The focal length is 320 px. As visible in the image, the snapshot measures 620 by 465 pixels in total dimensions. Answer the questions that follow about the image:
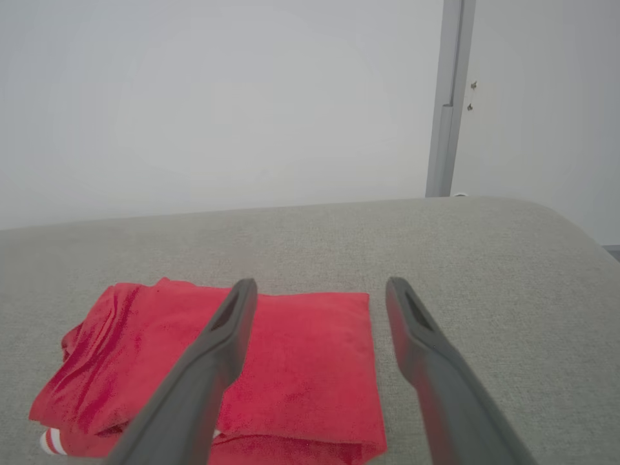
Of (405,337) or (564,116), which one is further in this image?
(564,116)

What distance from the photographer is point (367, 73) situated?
562mm

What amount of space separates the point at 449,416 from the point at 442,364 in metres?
0.012

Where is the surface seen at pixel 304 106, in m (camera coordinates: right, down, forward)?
(-0.010, -0.236, 0.596)

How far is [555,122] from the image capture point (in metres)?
0.647

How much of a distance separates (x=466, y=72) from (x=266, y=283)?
580 millimetres

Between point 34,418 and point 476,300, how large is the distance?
0.334 meters

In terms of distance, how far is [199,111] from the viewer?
0.607 meters

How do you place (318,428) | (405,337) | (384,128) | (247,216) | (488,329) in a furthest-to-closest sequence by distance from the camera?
(384,128)
(247,216)
(488,329)
(318,428)
(405,337)

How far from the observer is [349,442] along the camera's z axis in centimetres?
17.2

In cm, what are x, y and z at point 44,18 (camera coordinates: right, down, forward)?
(-45.2, -36.6, 52.1)

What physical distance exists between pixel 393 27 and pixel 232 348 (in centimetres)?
59.7

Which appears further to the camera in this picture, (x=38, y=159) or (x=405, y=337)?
(x=38, y=159)

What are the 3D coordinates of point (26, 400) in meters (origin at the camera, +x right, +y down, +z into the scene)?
(-0.224, 0.133, 0.243)

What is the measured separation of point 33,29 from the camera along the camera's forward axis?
53.1 cm

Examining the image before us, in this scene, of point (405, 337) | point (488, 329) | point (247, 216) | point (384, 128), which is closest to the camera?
point (405, 337)

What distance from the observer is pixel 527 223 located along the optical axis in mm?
396

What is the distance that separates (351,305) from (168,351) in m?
0.137

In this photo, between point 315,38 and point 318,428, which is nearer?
point 318,428

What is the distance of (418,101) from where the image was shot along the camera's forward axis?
0.583m

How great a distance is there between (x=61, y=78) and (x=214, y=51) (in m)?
0.300

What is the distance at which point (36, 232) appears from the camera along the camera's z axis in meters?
0.502

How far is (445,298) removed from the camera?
286 mm
